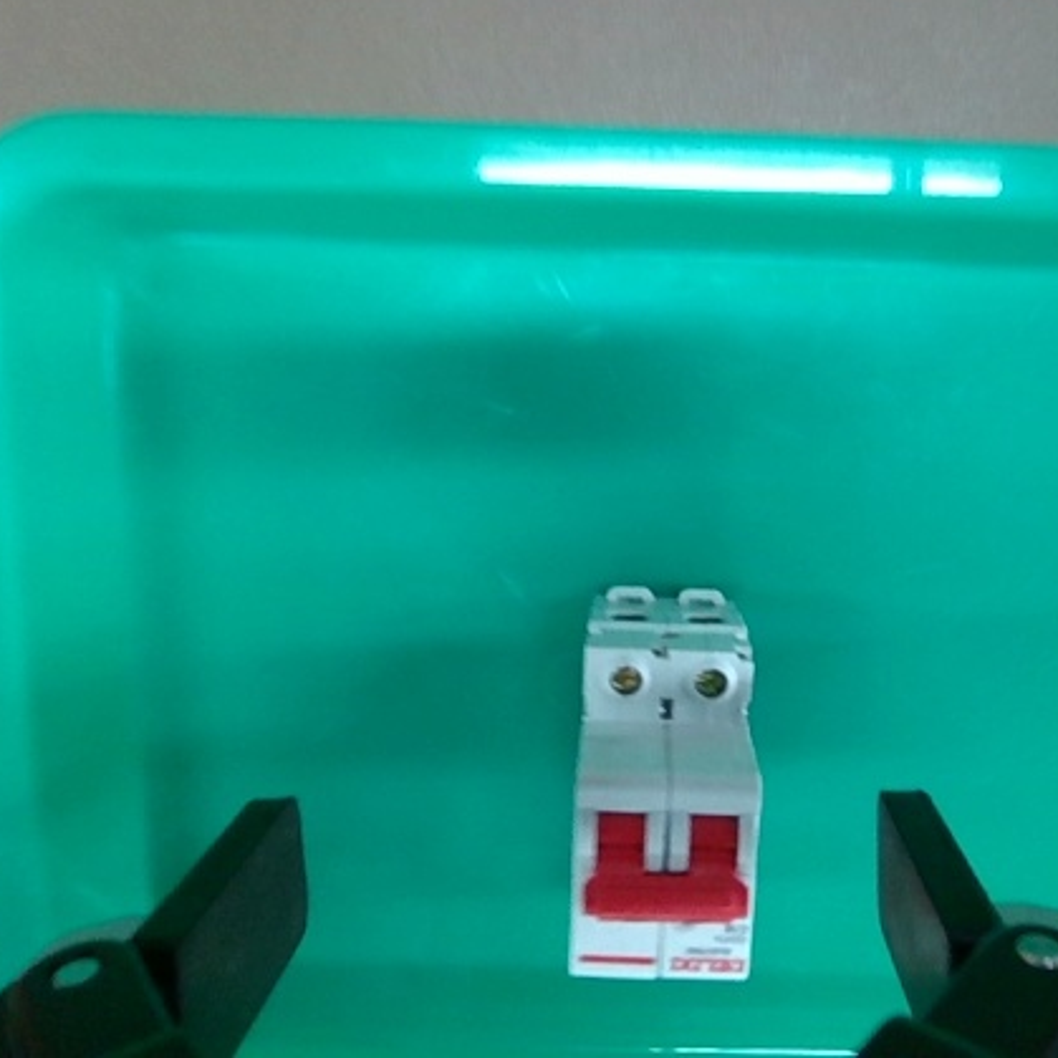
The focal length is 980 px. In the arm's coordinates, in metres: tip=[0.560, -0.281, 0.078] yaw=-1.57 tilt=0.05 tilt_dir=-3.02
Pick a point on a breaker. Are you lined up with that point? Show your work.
Breaker: pixel (670, 791)
Spot straight below the gripper: (600, 710)
Offset right in the picture ≈ 0.014 m
Offset up in the picture ≈ -0.008 m
Picture right, in the arm's axes = (cos(yaw), sin(yaw)) = (cos(-1.57), sin(-1.57)) = (0.001, -1.000)
Picture up, in the arm's axes = (-sin(yaw), cos(yaw)) = (1.000, 0.001)
Move = offset right × picture right + offset up × picture up = 0.014 × (0.001, -1.000) + (-0.008) × (1.000, 0.001) = (-0.008, -0.014) m
Target = tip + move = (0.560, -0.281) + (-0.008, -0.014) = (0.552, -0.295) m
Length of the move = √((-0.008)² + (-0.014)²) = 0.016 m
Lined up (within 0.02 m)? 0.016 < 0.02, so yes
